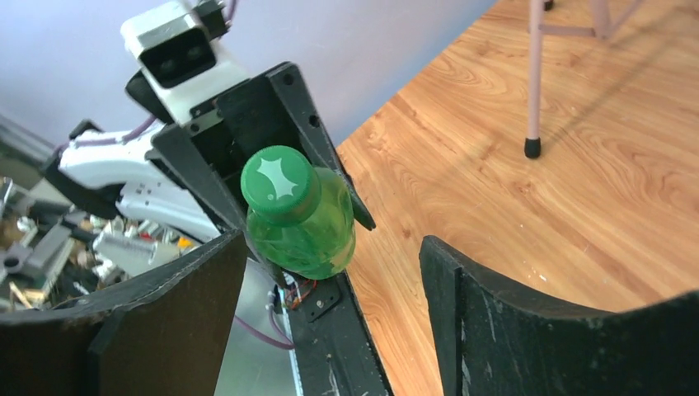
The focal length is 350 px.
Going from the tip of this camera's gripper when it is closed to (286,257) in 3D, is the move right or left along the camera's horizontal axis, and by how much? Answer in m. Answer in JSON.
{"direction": "left", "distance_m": 0.024}

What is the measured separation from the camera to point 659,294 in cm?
30.6

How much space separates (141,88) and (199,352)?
0.26m

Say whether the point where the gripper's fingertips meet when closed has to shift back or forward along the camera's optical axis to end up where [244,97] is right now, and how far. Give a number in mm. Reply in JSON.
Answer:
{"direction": "forward", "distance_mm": 91}

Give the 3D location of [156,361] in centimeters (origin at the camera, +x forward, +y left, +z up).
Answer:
(8.1, 4.4, -3.8)

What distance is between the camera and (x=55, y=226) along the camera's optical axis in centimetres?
73.8

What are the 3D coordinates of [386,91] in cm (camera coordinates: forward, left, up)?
(79.4, -9.0, 23.3)

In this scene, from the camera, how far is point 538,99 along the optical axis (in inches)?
16.73

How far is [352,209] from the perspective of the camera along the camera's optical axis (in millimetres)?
220

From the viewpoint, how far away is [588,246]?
14.28 inches

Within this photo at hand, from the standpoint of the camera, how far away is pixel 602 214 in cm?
37.1

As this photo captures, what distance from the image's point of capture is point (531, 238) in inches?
15.97

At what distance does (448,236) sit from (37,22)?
2.411 ft

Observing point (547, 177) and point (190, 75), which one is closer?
point (190, 75)

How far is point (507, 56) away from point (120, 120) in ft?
2.39

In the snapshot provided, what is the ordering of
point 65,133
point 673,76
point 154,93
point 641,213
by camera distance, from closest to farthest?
point 154,93 → point 641,213 → point 673,76 → point 65,133

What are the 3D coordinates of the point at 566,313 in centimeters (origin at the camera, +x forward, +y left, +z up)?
(6.3, -4.0, -2.1)

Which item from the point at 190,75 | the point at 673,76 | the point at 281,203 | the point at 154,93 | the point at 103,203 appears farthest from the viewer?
the point at 103,203

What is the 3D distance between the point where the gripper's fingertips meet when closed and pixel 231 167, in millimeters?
141

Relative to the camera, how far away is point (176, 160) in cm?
22.1

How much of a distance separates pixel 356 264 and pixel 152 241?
2.398 ft

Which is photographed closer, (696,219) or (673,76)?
(696,219)

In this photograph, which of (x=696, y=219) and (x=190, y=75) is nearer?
(x=190, y=75)

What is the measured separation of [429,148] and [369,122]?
0.21 meters

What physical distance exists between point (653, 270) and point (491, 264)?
147 mm

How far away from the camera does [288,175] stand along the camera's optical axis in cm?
14.0

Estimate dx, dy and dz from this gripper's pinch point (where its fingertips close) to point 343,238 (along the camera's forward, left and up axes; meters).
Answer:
(0.039, -0.005, -0.004)
